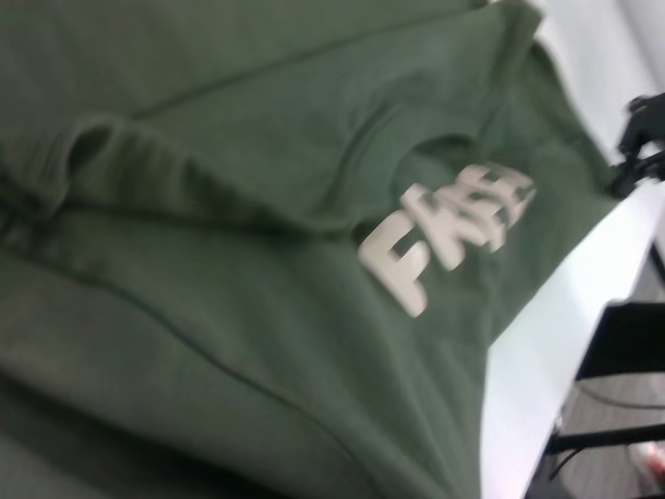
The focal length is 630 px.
| depth reading for the spot at pixel (x=592, y=401) | 1.69 m |
| depth to the spot at pixel (x=620, y=482) | 1.71 m |
| distance from camera to the spot at pixel (x=509, y=410) | 0.36 m |
